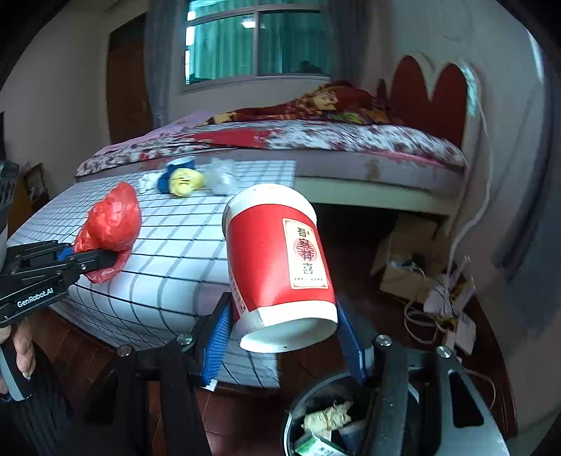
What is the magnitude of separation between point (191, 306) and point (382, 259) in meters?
0.762

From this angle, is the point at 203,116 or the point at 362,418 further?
the point at 203,116

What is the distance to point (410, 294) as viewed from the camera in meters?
0.674

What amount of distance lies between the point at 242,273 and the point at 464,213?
0.993 m

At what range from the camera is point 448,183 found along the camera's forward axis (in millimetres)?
646

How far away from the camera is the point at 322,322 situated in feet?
0.316

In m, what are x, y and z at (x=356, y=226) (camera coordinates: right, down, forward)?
(0.402, -0.080, 1.124)

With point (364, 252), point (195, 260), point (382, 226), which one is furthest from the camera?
point (382, 226)

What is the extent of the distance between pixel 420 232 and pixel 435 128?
0.548 m

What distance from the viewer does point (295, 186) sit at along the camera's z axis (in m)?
0.737

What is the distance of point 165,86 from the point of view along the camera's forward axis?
5.290ft

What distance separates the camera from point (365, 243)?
100.1 cm

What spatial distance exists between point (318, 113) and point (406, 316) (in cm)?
134.0

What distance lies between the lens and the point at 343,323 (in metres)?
0.094

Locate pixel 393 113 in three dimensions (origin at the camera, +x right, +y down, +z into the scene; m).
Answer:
(0.759, -0.877, 1.142)

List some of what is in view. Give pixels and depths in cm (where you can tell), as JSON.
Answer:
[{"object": "black trash bin", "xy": [298, 417]}, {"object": "bed", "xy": [333, 144], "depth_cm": 63.6}]

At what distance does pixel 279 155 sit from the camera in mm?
667

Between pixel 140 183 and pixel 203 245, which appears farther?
pixel 140 183
